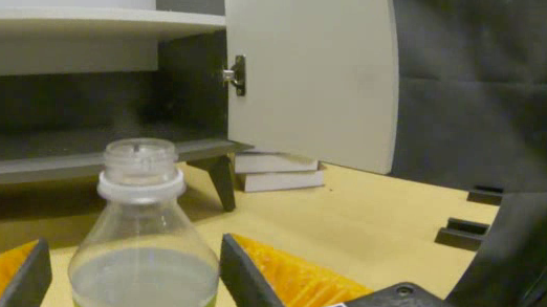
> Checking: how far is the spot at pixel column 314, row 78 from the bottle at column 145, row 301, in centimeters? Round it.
About 30 cm apart.
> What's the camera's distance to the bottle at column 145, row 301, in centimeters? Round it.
Estimated at 11 cm.
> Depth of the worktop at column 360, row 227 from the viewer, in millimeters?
The depth is 503 mm.
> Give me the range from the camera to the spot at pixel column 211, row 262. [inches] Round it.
It's roughly 5 in from the lens.
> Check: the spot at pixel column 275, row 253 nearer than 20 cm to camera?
Yes.
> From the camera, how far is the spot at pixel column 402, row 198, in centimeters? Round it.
Roughly 61 cm.
